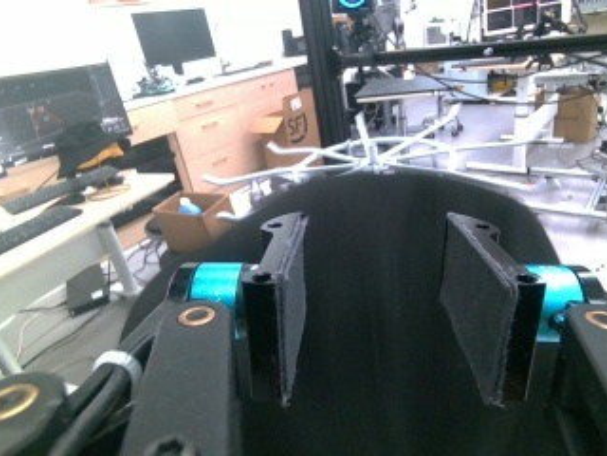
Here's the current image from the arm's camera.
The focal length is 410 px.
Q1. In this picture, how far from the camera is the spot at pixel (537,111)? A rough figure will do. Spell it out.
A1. Two hundred eighty-four centimetres

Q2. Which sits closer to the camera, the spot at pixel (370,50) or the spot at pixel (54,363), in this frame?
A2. The spot at pixel (370,50)

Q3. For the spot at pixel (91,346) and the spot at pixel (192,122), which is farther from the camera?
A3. The spot at pixel (192,122)

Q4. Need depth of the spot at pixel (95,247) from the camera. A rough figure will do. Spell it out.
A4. One hundred ninety-six centimetres

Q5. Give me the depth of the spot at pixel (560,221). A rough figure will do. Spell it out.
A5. Two hundred fifteen centimetres

